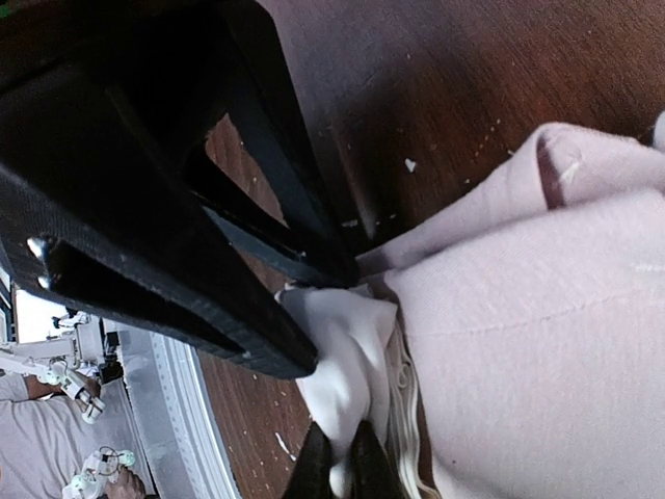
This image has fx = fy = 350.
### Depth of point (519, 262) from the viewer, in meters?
0.069 m

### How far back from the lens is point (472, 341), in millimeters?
80 mm

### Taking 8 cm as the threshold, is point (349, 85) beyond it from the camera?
yes

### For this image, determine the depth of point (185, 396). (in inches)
10.5 in

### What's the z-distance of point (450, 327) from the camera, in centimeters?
8.4 cm

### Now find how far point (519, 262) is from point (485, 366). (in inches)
1.1 in

